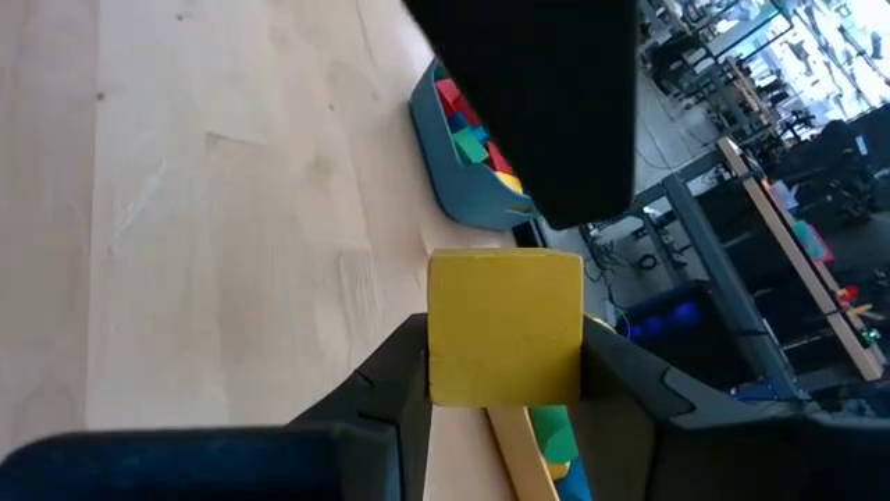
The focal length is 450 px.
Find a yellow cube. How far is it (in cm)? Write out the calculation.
Pixel: (504, 327)
Opposite edges: (505, 249), (505, 407)
Size in the image = 407 - 249 = 158 px
True size ≈ 3.0 cm
Distance from the camera = focal length · true size / size in the image = 450 · 3.0 / 158 = 8.5 cm
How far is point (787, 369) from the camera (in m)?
1.928
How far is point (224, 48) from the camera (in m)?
0.275
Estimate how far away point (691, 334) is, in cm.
199.9
